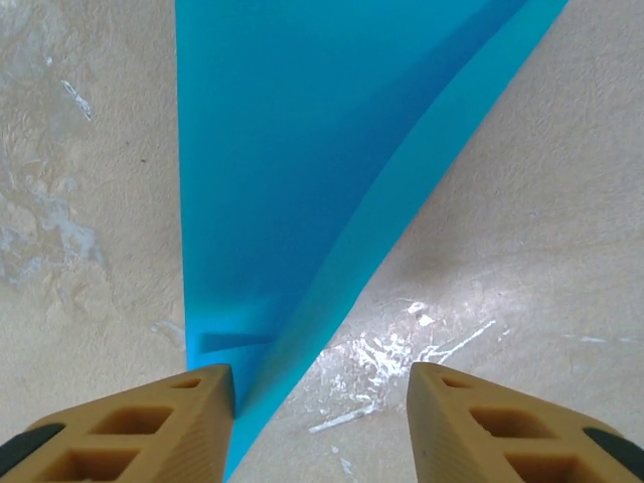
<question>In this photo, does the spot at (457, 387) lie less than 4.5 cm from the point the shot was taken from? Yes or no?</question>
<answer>No.</answer>
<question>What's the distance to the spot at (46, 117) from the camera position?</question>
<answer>0.116 m.</answer>
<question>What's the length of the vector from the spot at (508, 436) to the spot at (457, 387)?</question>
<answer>0.012 m.</answer>
